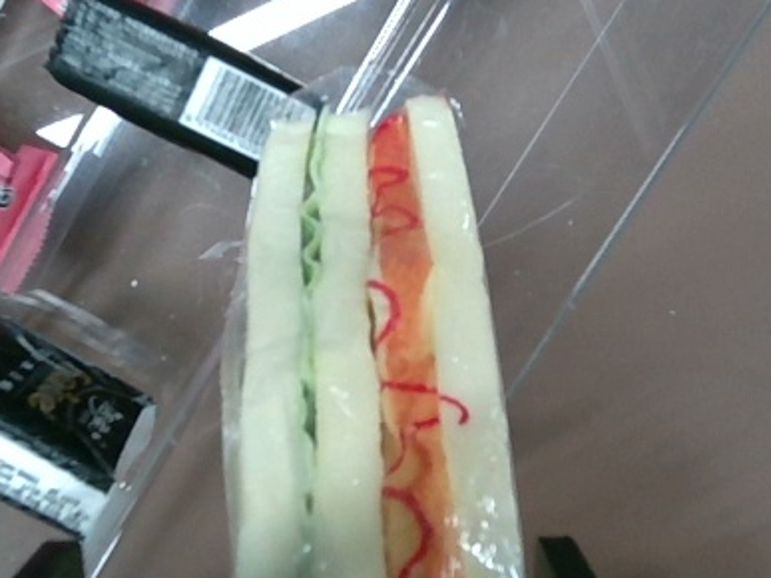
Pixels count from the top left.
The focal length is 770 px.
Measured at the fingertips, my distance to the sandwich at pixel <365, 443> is 1.1 in.
